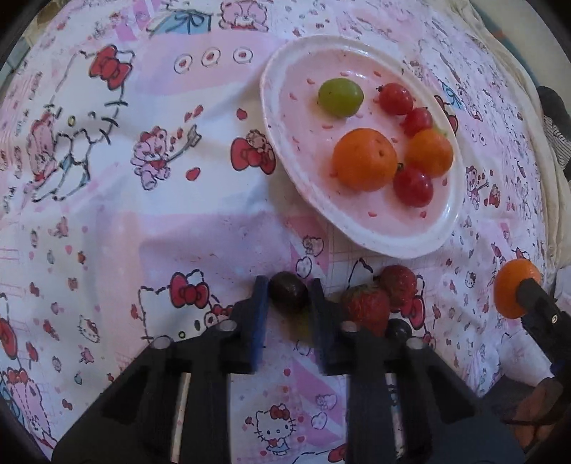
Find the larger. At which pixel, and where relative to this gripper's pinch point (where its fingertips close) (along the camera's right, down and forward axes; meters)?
[365,159], offset (0.046, -0.075, -0.012)

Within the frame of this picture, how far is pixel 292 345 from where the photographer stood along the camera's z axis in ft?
0.407

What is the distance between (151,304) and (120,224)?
45mm

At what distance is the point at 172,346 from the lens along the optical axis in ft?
0.209

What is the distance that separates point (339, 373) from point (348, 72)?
0.220 m

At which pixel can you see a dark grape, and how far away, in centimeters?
[288, 292], 11.3 centimeters

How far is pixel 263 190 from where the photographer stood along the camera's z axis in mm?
117

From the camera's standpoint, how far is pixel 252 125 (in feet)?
0.404

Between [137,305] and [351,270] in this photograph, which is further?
[351,270]

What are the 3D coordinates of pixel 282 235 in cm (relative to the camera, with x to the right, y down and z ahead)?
(-0.2, 0.4, 12.3)

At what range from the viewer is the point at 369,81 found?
16.6 centimetres

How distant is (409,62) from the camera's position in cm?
17.5

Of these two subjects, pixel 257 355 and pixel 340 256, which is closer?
pixel 257 355

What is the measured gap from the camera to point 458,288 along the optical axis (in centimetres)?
16.4

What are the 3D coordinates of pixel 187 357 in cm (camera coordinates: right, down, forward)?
(-3.5, 4.5, 6.1)

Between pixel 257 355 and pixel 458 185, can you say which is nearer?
pixel 257 355

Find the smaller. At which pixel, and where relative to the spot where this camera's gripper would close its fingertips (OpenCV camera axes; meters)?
(429,152), offset (0.114, -0.096, 0.011)

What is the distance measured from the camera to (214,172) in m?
0.114

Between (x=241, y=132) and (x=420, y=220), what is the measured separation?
0.493 feet

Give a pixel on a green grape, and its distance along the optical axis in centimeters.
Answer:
[341, 97], 13.3 centimeters

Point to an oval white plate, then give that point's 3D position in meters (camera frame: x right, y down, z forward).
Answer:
(443,228), at (0.127, 0.000, 0.146)

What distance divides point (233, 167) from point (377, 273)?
0.122 meters
